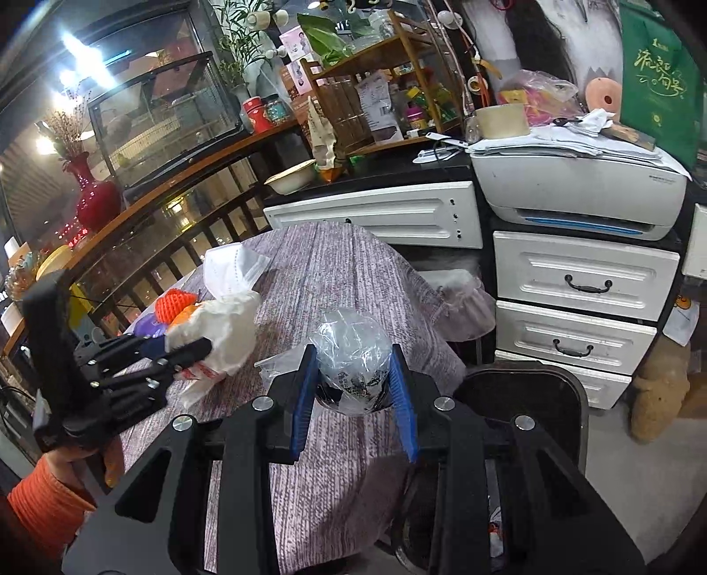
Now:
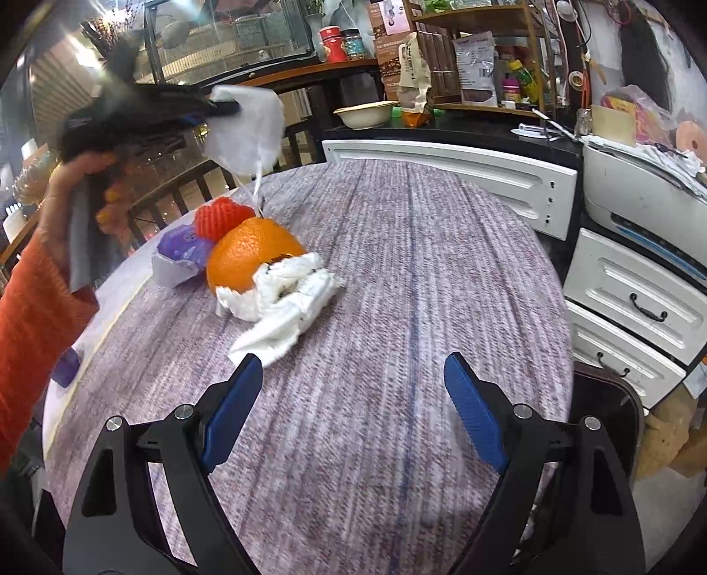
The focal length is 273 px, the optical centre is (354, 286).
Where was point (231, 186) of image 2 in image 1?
[196, 263]
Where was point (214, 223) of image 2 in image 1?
[168, 311]
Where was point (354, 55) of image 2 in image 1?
[278, 120]
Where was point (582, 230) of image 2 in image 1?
[495, 233]
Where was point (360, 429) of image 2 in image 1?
hidden
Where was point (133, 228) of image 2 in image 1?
[117, 313]
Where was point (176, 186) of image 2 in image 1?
[148, 270]
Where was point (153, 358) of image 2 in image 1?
hidden
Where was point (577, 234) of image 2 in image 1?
[492, 238]
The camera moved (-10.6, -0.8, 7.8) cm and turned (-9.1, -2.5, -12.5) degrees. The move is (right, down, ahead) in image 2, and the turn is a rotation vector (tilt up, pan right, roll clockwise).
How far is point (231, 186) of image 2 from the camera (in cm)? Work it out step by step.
In image 1: (196, 263)
Lens distortion: too large to triangulate
Estimated depth ≈ 124.5 cm
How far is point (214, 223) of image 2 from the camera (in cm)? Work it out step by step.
In image 1: (168, 311)
Lens distortion: too large to triangulate
Estimated depth ≈ 28.0 cm
